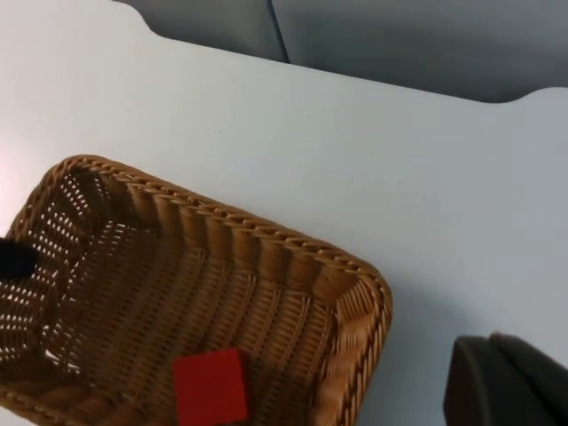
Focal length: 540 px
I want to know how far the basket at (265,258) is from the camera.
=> Its depth is about 446mm.
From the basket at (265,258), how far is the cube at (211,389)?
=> Close to 112mm.
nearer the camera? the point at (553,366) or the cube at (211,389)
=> The point at (553,366) is closer.
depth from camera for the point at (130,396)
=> About 471mm from the camera.
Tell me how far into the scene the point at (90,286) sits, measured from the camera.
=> Somewhere near 507mm.
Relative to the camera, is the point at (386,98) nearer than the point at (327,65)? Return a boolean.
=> true
